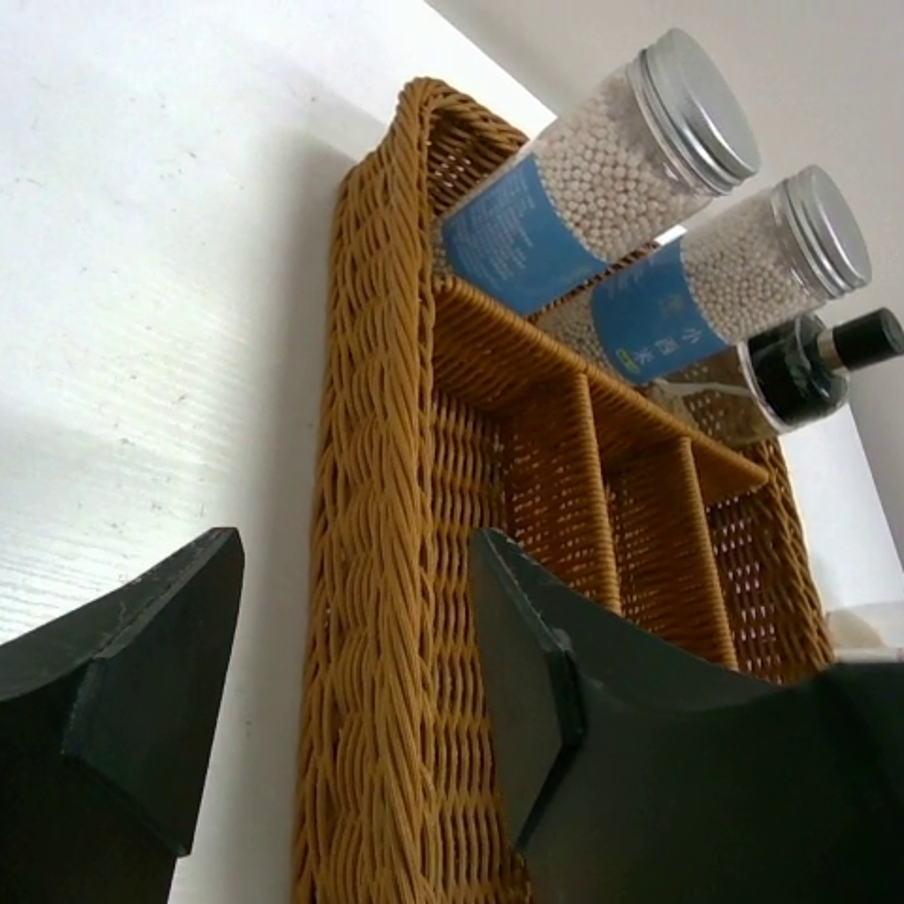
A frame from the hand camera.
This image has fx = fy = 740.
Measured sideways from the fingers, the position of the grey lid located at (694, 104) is 10.8cm right.
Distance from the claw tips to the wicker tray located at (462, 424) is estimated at 19.4cm.
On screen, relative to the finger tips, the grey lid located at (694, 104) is higher.
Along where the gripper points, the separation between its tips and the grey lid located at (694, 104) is 15.7cm.
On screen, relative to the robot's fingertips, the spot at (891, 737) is lower.
